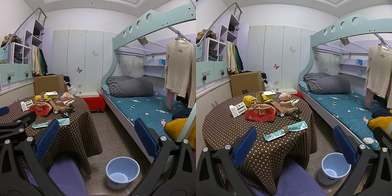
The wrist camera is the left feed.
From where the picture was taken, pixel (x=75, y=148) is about 384 mm away.
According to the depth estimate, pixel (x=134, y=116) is 917 mm from the camera.
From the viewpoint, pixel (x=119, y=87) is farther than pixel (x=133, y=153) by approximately 661 mm.
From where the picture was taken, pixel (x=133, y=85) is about 1574 mm away.
